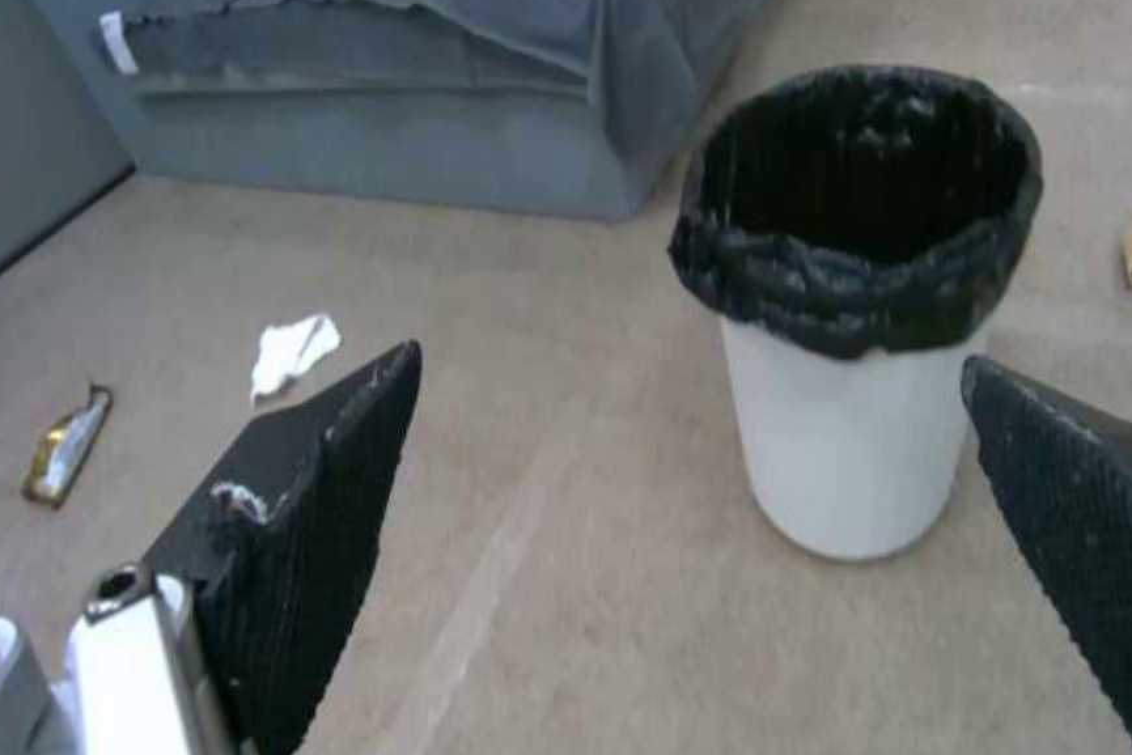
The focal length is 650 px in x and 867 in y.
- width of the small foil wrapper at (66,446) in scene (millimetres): 66
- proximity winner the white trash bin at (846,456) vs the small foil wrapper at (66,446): white trash bin
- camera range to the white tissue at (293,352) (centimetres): 97.5
